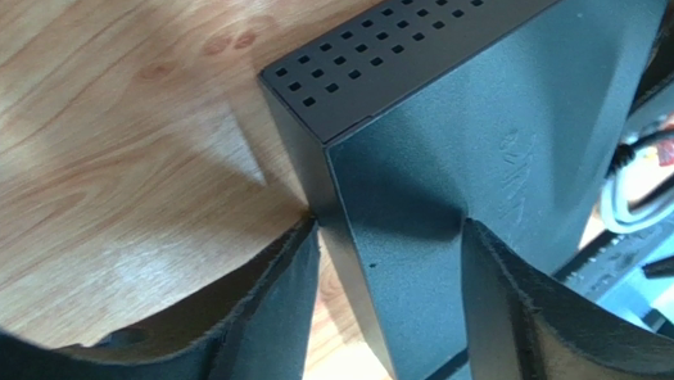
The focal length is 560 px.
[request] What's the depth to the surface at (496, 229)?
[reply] 16.2 cm
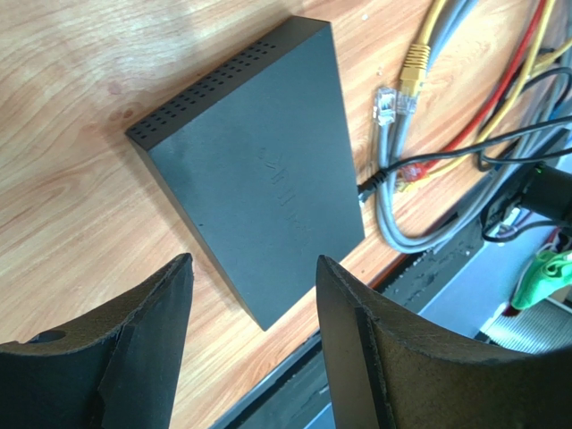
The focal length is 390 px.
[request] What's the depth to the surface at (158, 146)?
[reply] 14.4 cm
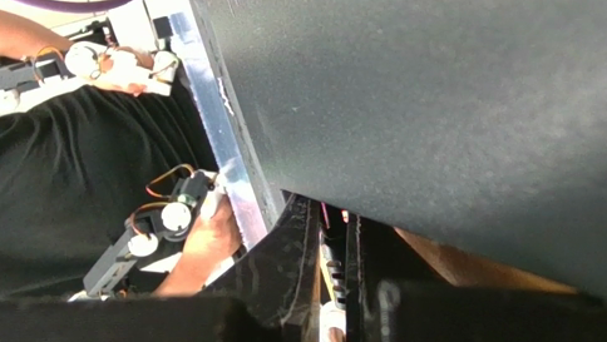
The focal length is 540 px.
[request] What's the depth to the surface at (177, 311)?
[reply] 3.5 cm
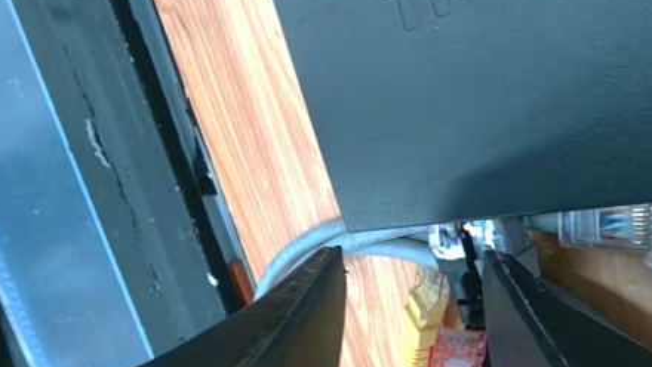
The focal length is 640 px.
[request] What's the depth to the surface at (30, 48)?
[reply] 41.0 cm
